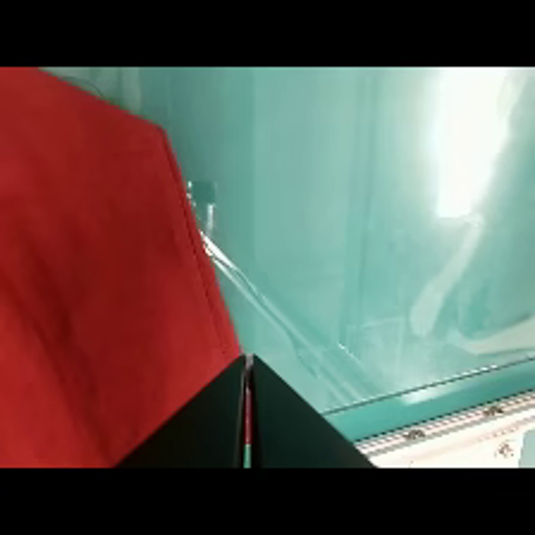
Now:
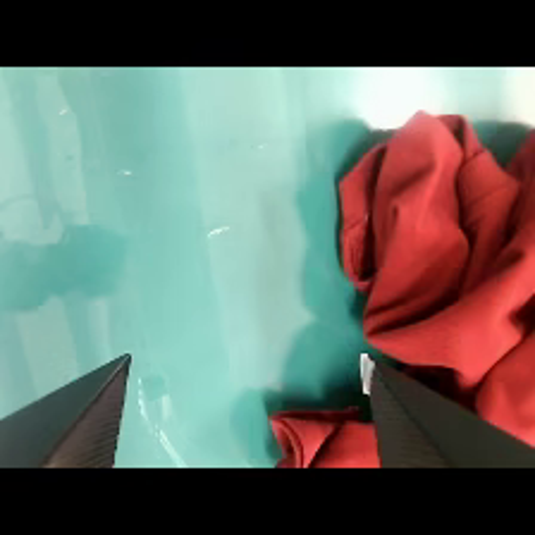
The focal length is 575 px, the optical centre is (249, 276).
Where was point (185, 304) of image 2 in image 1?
out of view
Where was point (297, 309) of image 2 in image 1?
out of view
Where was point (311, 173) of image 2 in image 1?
out of view
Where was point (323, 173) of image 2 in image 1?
out of view
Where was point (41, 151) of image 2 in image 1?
out of view
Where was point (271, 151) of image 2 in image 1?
out of view
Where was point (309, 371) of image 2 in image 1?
out of view
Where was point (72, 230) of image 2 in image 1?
out of view
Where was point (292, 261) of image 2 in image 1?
out of view
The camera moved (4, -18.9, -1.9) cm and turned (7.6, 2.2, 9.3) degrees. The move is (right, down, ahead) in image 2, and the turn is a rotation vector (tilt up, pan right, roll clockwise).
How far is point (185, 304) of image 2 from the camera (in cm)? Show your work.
Same point in image 1: out of view, so can't triangulate
Estimated depth: about 29.2 cm
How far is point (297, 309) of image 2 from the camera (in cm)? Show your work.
Same point in image 1: out of view, so can't triangulate
Estimated depth: about 32.0 cm
